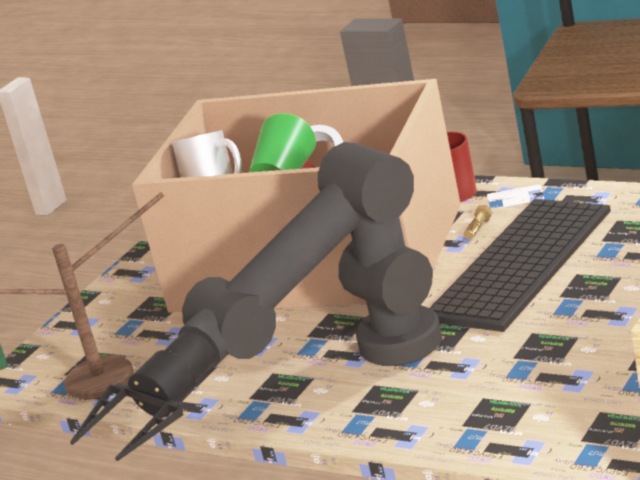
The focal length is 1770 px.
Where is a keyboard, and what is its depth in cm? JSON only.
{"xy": [518, 264], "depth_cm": 257.1}
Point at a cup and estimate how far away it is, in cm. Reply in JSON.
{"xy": [283, 144], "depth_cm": 262.3}
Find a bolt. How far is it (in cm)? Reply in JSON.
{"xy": [478, 220], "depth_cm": 272.1}
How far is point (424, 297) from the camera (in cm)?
240.8
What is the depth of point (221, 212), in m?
2.588
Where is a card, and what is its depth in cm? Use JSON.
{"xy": [515, 196], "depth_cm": 280.6}
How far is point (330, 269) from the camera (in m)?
2.586
